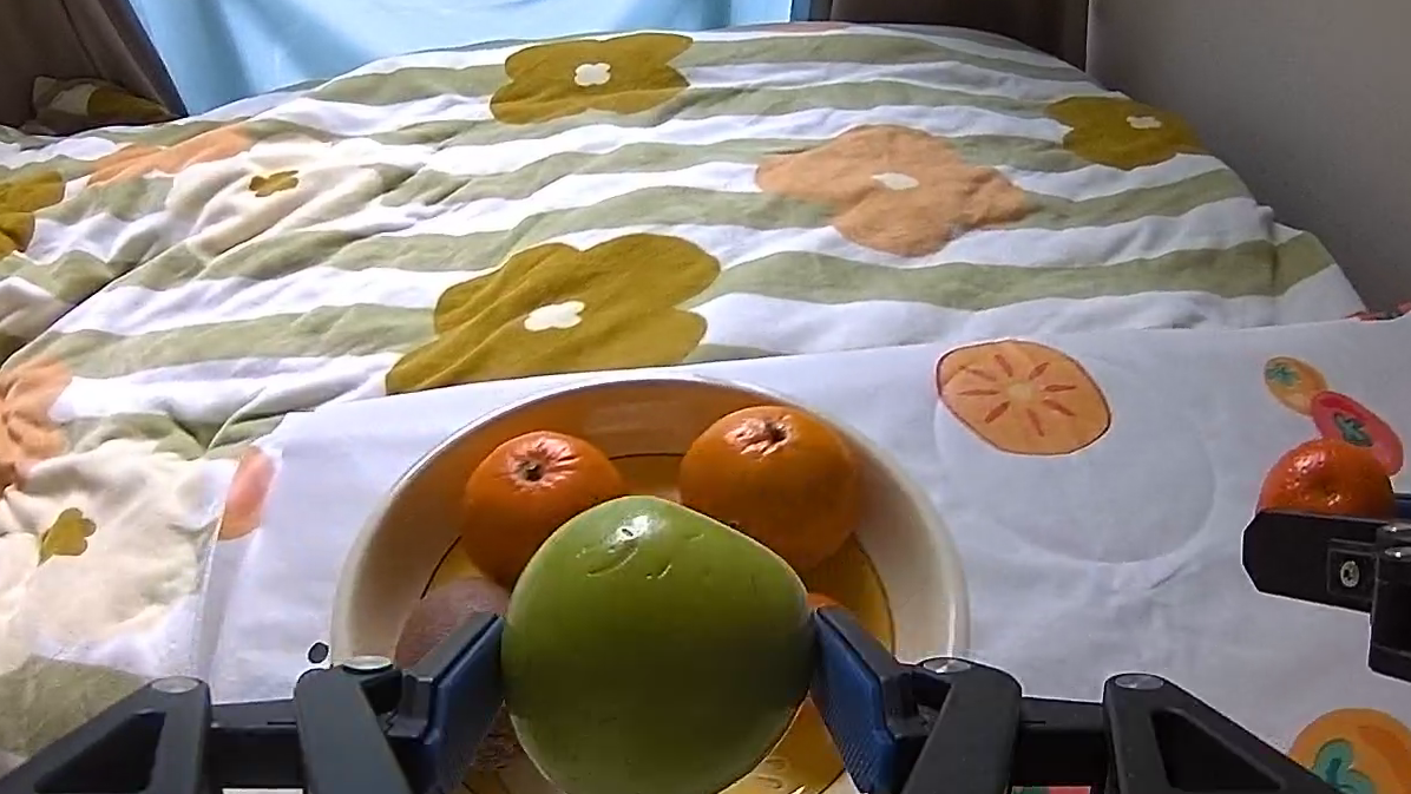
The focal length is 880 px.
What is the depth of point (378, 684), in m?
0.108
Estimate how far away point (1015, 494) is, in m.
0.335
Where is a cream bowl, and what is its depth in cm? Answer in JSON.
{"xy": [934, 545], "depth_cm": 27.5}
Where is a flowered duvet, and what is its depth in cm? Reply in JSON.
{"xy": [557, 179], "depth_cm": 93.0}
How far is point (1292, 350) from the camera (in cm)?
39.9
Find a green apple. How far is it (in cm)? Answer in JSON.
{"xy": [657, 651], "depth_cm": 12.5}
